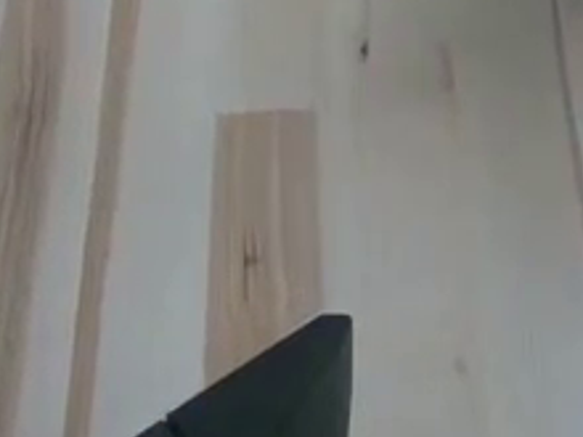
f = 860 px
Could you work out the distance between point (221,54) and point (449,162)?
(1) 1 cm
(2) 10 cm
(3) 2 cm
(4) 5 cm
(2) 10 cm
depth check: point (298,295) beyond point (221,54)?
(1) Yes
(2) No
(2) No
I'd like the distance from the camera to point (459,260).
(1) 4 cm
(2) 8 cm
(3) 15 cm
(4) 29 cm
(4) 29 cm
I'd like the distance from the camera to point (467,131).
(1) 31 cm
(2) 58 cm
(1) 31 cm
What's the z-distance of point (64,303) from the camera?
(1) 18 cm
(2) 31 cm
(2) 31 cm
